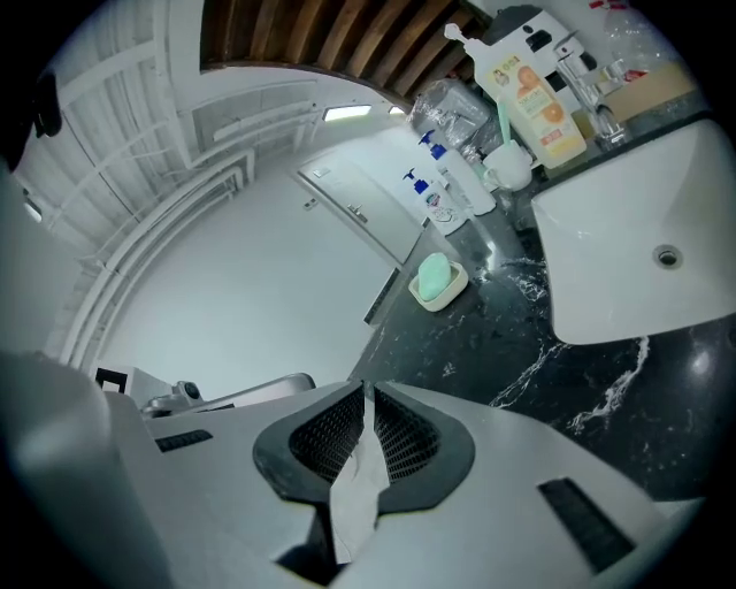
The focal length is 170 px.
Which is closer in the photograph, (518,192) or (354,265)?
(518,192)

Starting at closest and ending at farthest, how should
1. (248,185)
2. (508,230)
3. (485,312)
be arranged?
(485,312) < (508,230) < (248,185)

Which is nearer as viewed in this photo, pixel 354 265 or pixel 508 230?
pixel 508 230

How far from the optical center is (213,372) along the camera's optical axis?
4.107ft

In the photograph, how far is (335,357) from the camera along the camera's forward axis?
1.779 metres

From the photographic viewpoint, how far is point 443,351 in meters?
0.177

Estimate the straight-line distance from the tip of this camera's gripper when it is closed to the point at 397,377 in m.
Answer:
0.117

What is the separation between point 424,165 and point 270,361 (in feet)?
15.130

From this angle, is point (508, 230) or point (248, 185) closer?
point (508, 230)

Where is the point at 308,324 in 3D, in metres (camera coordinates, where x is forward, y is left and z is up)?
(1.733, 0.626, -0.304)

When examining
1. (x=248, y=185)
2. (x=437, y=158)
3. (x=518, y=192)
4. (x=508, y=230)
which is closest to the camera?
(x=508, y=230)

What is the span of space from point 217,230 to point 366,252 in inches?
68.59

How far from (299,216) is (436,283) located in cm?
209.6

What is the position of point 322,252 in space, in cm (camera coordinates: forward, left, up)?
(193.5, 53.8, 49.6)

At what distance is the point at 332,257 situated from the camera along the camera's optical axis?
78.06 inches

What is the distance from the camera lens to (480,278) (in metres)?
0.202

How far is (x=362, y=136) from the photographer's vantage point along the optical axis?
267.2 cm

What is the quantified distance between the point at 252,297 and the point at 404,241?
6.990 feet

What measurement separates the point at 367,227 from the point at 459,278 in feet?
7.417

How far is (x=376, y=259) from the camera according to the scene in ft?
7.396

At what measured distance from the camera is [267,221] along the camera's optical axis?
1697 mm

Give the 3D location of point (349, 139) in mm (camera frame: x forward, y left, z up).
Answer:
(2496, 364, 2794)

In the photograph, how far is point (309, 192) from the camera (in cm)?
198.9

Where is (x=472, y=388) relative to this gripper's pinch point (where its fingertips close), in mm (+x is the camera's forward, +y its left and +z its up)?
(16, -92, -24)

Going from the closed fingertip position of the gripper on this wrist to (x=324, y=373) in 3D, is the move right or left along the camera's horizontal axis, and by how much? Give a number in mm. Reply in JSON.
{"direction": "left", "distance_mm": 457}

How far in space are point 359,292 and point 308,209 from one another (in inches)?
47.11

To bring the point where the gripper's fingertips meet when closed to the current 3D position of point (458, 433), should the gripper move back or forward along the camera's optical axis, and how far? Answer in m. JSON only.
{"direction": "back", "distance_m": 0.054}
